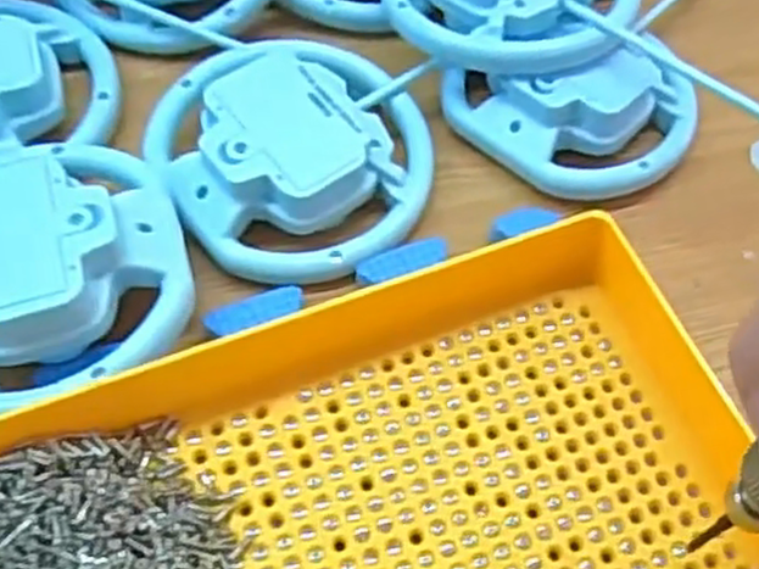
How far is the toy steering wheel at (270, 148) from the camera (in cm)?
33.5
